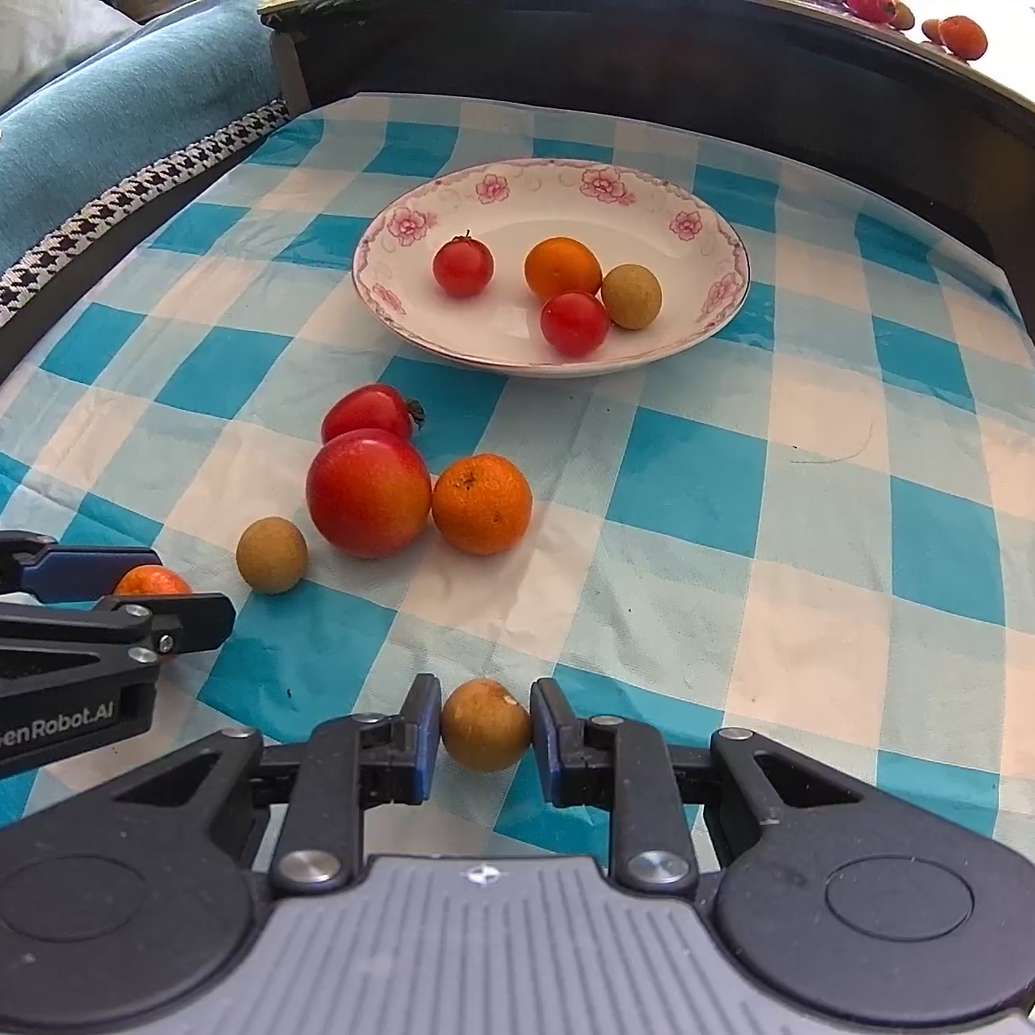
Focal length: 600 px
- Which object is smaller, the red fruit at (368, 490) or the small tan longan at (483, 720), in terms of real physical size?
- The small tan longan.
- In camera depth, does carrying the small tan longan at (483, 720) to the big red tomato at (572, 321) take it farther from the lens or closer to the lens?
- Farther.
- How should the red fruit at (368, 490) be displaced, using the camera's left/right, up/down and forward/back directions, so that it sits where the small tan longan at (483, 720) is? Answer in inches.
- 1.4 in to the right; 2.3 in down; 2.0 in back.
